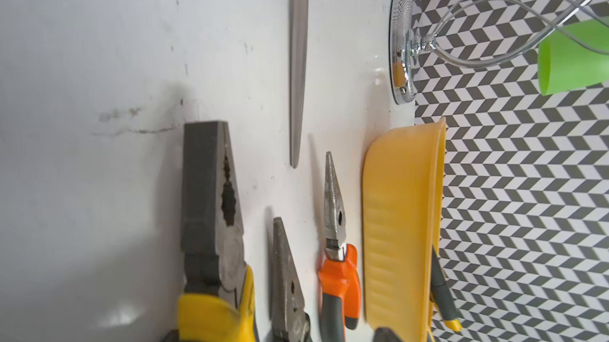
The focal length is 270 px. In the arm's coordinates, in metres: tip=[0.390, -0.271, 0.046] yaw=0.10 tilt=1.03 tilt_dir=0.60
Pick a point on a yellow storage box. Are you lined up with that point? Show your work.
Yellow storage box: pixel (399, 223)
Going straight down, the gripper lands at: (247, 326)
Gap right in the image ≈ 0.212 m
Gap up in the image ≈ 0.006 m
Image right, in the arm's axes = (cos(yaw), sin(yaw)) = (cos(0.10), sin(0.10)) = (0.995, 0.100)
Image up, in the arm's axes = (-sin(yaw), cos(yaw)) = (-0.100, 0.995)
Move = gap right * image right + gap up * image up = 0.212 * (0.995, 0.100) + 0.006 * (-0.100, 0.995) = (0.210, 0.027) m
Target = tip + move = (0.390, -0.271) + (0.210, 0.027) = (0.600, -0.244) m
Length of the move = sqrt(0.210^2 + 0.027^2) = 0.212 m
Lined up (within 0.02 m)? 0.212 >= 0.02, so no
